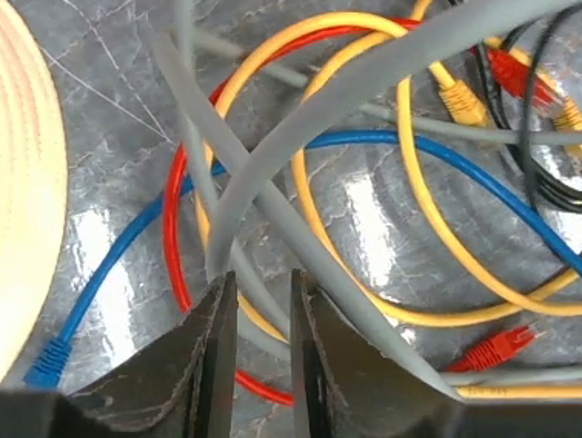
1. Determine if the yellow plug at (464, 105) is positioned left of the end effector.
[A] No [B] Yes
[A]
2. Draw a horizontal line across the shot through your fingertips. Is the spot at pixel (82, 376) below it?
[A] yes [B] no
[A]
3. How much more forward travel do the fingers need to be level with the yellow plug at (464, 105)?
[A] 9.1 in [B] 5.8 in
[B]
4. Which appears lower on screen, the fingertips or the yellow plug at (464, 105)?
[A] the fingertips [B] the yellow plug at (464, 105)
[A]
